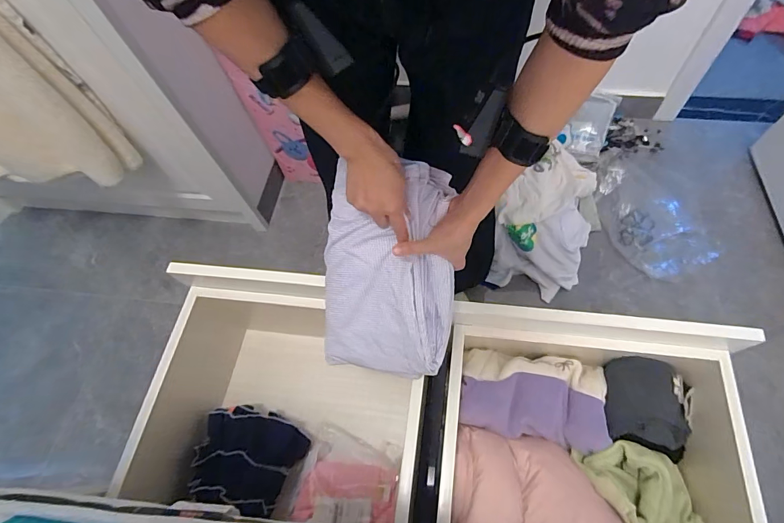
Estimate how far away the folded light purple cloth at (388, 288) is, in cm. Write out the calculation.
Opposite edges: (405, 161), (404, 378)
Real span ≈ 31.0 cm
Span in the image = √((405 − 404)² + (378 − 161)²) = 217 px
Focal length ≈ 400 px
Depth = focal length × real span ÷ span in the image = 400 × 31.0 ÷ 217 = 57.1 cm
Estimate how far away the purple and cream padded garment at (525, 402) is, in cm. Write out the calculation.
Opposite edges: (461, 393), (604, 410)
Real span ≈ 25.0 cm
Span in the image = √((604 − 461)² + (410 − 393)²) = 144 px
Depth = focal length × real span ÷ span in the image = 400 × 25.0 ÷ 144 = 69.4 cm
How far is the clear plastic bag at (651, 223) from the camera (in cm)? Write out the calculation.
Opposite edges: (658, 151), (658, 279)
Real span ≈ 35.7 cm
Span in the image = 279 − 151 = 128 px
Depth = focal length × real span ÷ span in the image = 400 × 35.7 ÷ 128 = 111.6 cm
